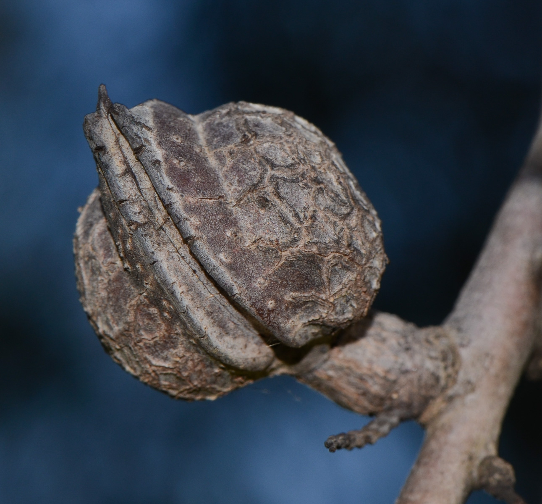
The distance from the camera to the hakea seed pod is 2.6 in.
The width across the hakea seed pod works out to 1.0 in.
